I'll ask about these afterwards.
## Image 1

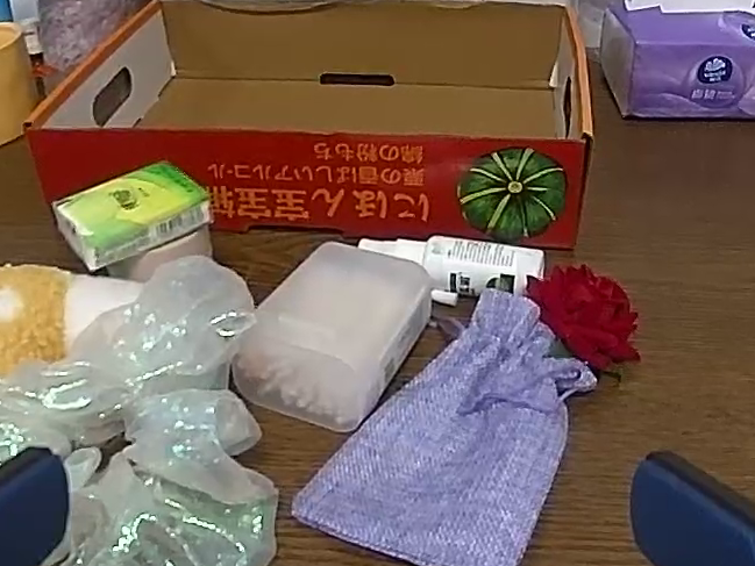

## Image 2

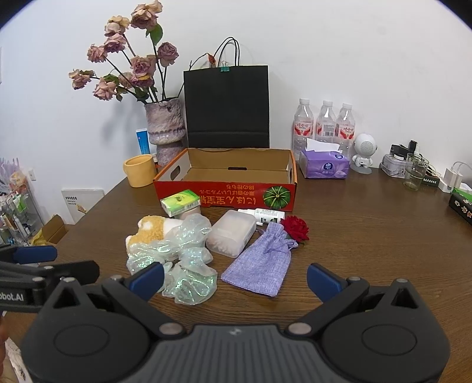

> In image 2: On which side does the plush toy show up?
left
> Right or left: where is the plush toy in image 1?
left
